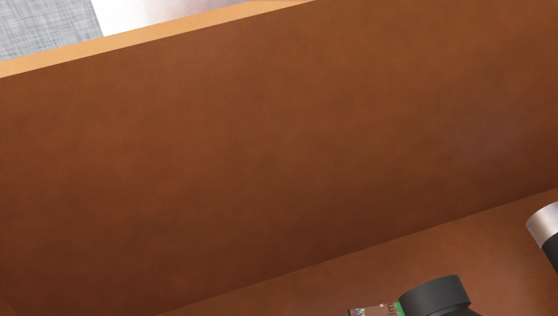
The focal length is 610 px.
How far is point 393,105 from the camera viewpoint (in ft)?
0.939

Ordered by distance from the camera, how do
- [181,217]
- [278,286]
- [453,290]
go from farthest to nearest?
[278,286] > [181,217] > [453,290]

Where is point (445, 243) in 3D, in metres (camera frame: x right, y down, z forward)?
(0.110, 0.057, 0.402)

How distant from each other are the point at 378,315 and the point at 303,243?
0.064 m

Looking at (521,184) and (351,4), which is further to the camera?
(521,184)

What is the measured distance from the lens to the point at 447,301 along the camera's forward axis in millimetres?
267

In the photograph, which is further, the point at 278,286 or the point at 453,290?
the point at 278,286

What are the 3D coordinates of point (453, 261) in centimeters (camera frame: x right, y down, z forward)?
(11.3, 6.7, 39.5)

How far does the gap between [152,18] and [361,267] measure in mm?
224

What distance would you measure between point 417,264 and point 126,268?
7.25 inches

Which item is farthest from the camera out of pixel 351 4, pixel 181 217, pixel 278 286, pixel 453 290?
pixel 278 286

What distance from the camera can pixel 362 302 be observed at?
14.99 inches

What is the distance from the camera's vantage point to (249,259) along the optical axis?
1.187 feet

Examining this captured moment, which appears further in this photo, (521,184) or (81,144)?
(521,184)

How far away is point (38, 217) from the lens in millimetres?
267

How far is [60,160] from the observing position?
0.244 meters

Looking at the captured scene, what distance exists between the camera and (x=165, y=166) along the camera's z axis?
0.880 feet

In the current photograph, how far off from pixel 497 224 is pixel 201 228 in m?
0.208

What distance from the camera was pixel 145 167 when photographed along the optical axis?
0.264 metres

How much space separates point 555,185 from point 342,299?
0.558 ft

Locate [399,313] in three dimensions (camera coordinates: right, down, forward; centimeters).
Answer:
(6.5, 8.4, 33.1)

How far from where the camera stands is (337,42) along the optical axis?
0.242 meters

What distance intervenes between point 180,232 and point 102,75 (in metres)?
0.120
